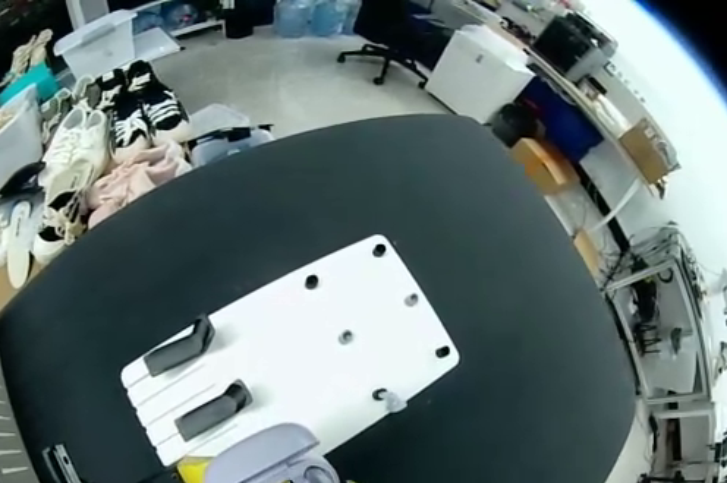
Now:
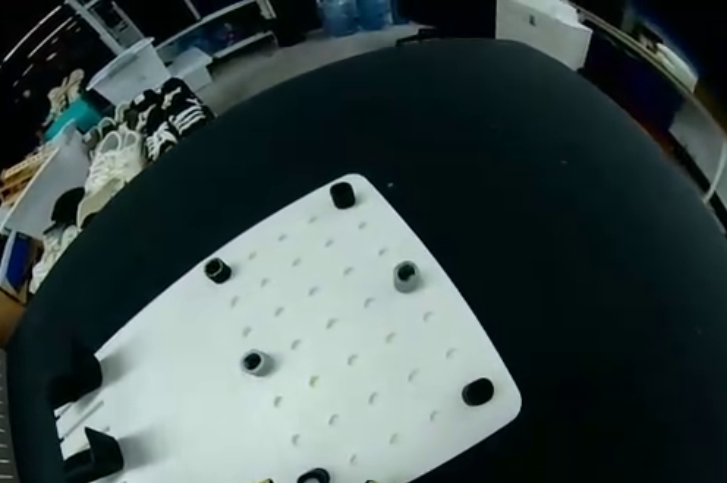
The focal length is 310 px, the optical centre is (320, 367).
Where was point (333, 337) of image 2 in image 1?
[382, 325]
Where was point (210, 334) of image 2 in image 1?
[311, 319]
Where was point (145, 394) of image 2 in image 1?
[259, 357]
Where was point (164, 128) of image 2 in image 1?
[137, 115]
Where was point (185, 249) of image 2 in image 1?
[268, 258]
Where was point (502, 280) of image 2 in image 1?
[450, 302]
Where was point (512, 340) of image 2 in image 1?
[454, 330]
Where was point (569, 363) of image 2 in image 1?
[480, 341]
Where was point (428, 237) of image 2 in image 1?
[417, 278]
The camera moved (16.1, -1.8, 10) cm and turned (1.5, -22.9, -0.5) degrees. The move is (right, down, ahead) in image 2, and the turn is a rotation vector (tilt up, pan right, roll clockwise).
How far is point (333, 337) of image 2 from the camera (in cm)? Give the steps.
In image 1: (382, 325)
Lens distortion: small
Without the rotation = (382, 325) rotated by (-1.5, 22.9, 0.5) degrees = (531, 328)
Parallax in x = 531 - 333 = 198 px
Pixels from centre = 531 - 320 = 211 px
Depth = (focal length * move right - pixels from centre * move ahead) / parallax = (310 * 16.1 - 211 * 10) / 198 = (4991 - 2110) / 198 = 2881 / 198 = 14.6 cm
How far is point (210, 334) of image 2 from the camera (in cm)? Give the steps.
In image 1: (311, 319)
Lens distortion: small
Without the rotation = (311, 319) rotated by (-1.5, 22.9, 0.5) degrees = (441, 325)
Parallax in x = 441 - 210 = 231 px
Pixels from centre = 441 - 320 = 121 px
Depth = (focal length * move right - pixels from centre * move ahead) / parallax = (310 * 16.1 - 121 * 10) / 231 = (4991 - 1210) / 231 = 3781 / 231 = 16.4 cm
